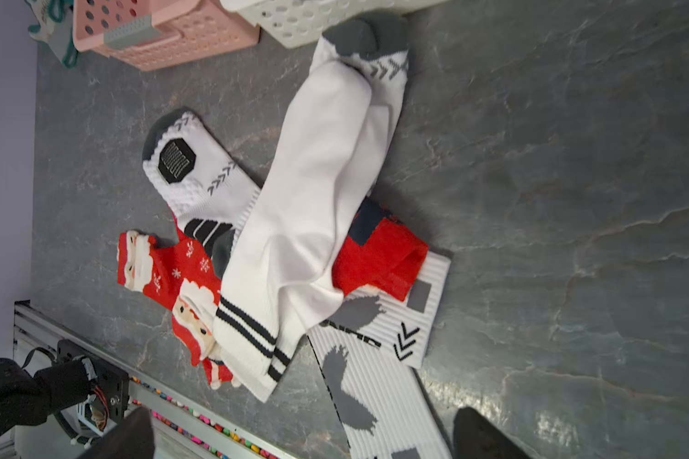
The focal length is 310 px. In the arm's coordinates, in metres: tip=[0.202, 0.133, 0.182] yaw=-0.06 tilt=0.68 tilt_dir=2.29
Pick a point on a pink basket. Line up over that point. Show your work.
Pink basket: pixel (177, 13)
Going straight down, the gripper lands at: (407, 322)
Error right in the image: about -0.169 m
Error up in the image: about 0.234 m
Image right, in the arm's axes = (cos(yaw), sin(yaw)) = (cos(-0.06), sin(-0.06)) = (0.998, -0.060)
Image up, in the arm's axes = (-sin(yaw), cos(yaw)) = (0.060, 0.998)
Move = error right * image right + error up * image up = -0.169 * (0.998, -0.060) + 0.234 * (0.060, 0.998) = (-0.155, 0.244) m
New position = tip + move = (0.202, 0.133) + (-0.155, 0.244) = (0.047, 0.377) m
Length of the move = sqrt((-0.155)^2 + 0.244^2) = 0.289 m
Lined up before moving (within 0.02 m)? 0.289 >= 0.02, so no
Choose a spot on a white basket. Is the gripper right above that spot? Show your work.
White basket: pixel (269, 7)
Going straight down, the gripper lands at: (407, 322)
Error right in the image: about -0.092 m
Error up in the image: about 0.224 m
Image right, in the arm's axes = (cos(yaw), sin(yaw)) = (cos(-0.06), sin(-0.06)) = (0.998, -0.060)
Image up, in the arm's axes = (-sin(yaw), cos(yaw)) = (0.060, 0.998)
Move = error right * image right + error up * image up = -0.092 * (0.998, -0.060) + 0.224 * (0.060, 0.998) = (-0.078, 0.229) m
New position = tip + move = (0.202, 0.133) + (-0.078, 0.229) = (0.124, 0.362) m
Length of the move = sqrt((-0.078)^2 + 0.229^2) = 0.242 m
Lined up (within 0.02 m)? 0.242 >= 0.02, so no
